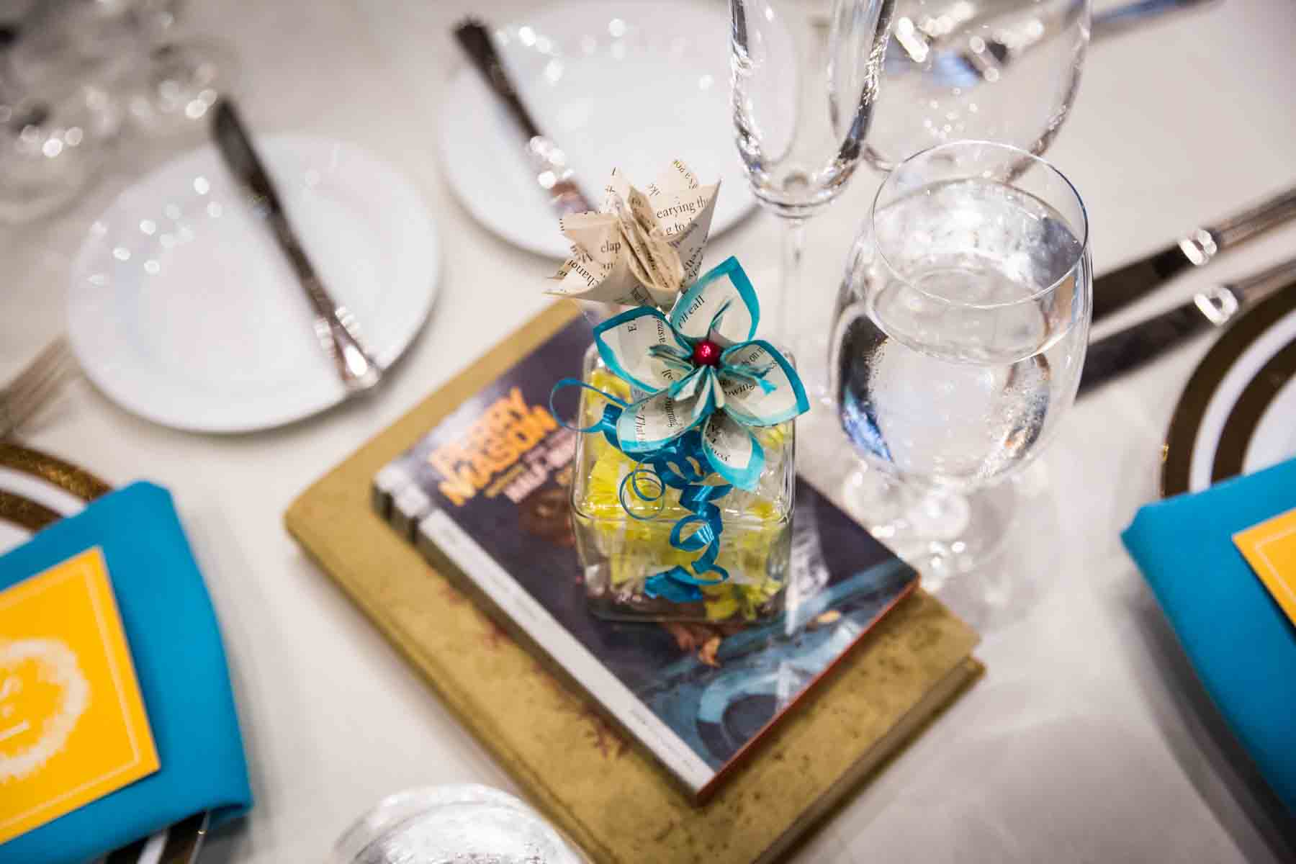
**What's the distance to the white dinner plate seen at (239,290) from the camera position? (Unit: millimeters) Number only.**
632

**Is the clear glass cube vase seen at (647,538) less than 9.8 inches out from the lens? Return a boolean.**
False

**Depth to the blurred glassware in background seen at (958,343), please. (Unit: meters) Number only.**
0.492

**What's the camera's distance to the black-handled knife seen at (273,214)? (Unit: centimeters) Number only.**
64.7

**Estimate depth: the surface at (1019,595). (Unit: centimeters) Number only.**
55.5

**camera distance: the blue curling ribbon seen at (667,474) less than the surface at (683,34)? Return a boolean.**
True

